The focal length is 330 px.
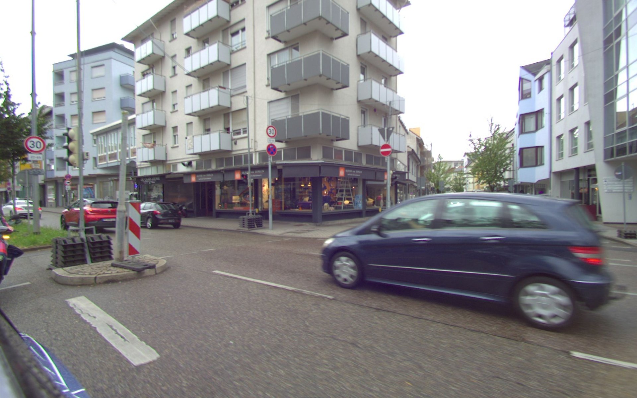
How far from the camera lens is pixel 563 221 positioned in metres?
3.82

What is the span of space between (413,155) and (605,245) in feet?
110

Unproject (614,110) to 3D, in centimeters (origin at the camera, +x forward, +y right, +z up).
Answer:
(1860, 1693, 477)

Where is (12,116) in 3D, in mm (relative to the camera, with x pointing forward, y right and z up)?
(14764, -13420, 3535)

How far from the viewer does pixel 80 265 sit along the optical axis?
6929mm

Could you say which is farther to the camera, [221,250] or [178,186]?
[178,186]

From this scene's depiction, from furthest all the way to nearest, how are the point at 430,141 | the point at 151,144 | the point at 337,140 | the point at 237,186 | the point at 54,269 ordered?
1. the point at 430,141
2. the point at 151,144
3. the point at 237,186
4. the point at 337,140
5. the point at 54,269

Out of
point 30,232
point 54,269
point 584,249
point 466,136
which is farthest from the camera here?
point 466,136

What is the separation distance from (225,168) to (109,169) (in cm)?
2338

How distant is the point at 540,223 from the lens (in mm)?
4559

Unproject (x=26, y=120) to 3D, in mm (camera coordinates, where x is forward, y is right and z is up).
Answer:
(14526, -12605, 3306)

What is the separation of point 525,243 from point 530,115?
35.7 m

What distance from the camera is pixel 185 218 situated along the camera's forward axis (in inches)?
692

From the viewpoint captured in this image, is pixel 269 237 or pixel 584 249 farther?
pixel 269 237

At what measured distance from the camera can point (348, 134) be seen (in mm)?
17929

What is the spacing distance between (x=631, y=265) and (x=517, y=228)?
1.06m

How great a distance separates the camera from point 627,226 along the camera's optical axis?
3.41 m

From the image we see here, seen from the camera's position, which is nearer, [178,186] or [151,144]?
[178,186]

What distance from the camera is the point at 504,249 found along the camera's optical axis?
13.1 ft

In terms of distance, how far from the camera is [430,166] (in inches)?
1960

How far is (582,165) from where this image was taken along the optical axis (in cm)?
2207

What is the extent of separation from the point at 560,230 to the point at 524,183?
125 ft

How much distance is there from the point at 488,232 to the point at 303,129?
13.6 meters
